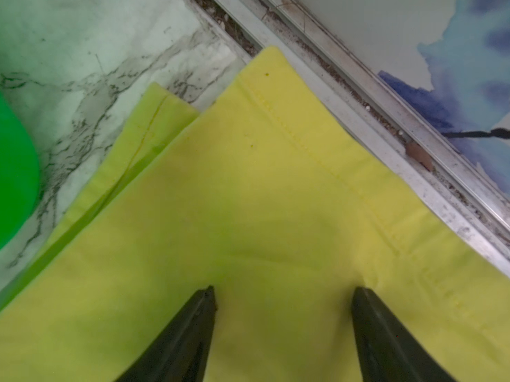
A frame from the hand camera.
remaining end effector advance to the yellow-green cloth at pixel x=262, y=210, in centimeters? The yellow-green cloth at pixel x=262, y=210 is 2.1 centimeters ahead.
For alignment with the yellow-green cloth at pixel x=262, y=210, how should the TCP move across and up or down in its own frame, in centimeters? The gripper should go 0.6 centimeters to the left and 3.0 centimeters up.
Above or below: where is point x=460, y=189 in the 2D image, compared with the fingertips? Point x=460, y=189 appears above the fingertips in the 2D image.
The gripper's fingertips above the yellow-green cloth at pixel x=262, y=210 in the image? No.
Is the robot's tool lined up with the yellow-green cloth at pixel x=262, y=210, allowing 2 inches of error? Yes
